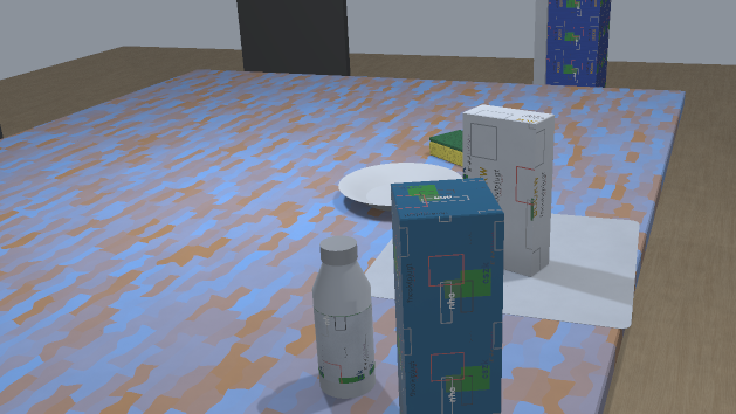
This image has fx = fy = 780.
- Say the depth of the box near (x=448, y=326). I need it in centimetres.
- ~50.9 centimetres.
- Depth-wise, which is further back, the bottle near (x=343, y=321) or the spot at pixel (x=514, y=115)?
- The spot at pixel (x=514, y=115).
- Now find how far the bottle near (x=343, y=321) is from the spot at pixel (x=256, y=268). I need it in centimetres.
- ~28.8 centimetres.
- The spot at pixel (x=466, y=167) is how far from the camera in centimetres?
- ~84.7 centimetres.
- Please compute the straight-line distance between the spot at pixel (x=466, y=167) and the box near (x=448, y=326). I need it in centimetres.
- ~36.2 centimetres.
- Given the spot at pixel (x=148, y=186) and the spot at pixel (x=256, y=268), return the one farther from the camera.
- The spot at pixel (x=148, y=186).
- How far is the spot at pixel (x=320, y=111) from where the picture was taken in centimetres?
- ~153.5 centimetres.
